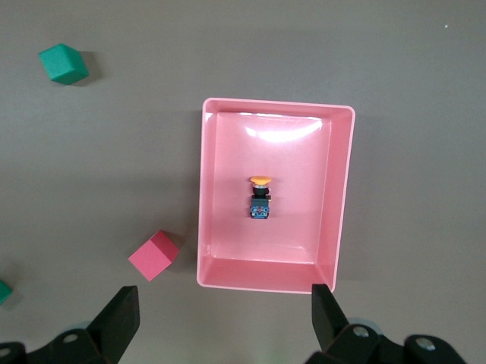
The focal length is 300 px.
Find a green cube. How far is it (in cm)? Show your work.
Pixel: (63, 64)
Opposite edges: (46, 72), (80, 56)
Size in pixels = √((80 - 46)² + (72 - 56)²) = 38 px
True size ≈ 6.6 cm
Depth = focal length · true size / size in pixels = 300 · 6.6 / 38 = 52.1 cm
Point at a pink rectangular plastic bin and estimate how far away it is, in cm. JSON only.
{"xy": [294, 143], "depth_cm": 56.2}
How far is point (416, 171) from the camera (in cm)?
56.4
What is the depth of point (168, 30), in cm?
53.9
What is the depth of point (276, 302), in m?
0.618
